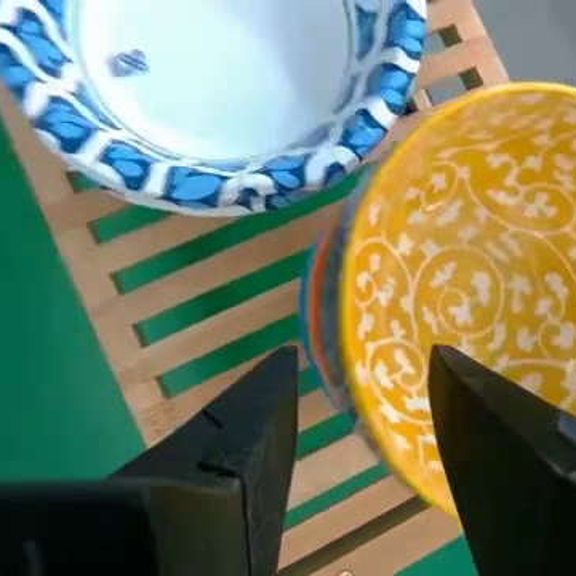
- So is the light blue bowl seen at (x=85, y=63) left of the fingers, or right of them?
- Left.
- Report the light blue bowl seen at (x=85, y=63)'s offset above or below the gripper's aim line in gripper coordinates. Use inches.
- Up: 2.7 inches.
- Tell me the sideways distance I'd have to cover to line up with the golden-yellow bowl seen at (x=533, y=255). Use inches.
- Right: 2.4 inches.
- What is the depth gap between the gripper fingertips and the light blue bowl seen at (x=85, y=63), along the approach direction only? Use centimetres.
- 15.8 centimetres.
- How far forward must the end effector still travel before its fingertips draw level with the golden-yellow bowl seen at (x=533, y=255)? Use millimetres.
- 79 millimetres.
